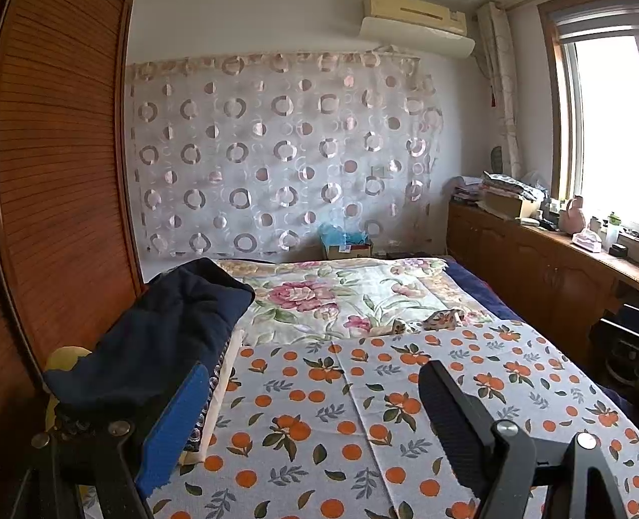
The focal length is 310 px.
Find which of pixel column 163, row 430 and pixel column 426, row 156 lies farther from the camera.
Answer:
pixel column 426, row 156
Compared with pixel column 443, row 129, is pixel column 131, row 259 farther from the camera? Answer yes or no.
Answer:
no
Compare pixel column 398, row 99 with pixel column 272, row 433: which one is closer to the camera?
Answer:
pixel column 272, row 433
Would you say pixel column 390, row 217 lies more than 2.7 metres from where the camera is? Answer yes or no.
Answer:
no
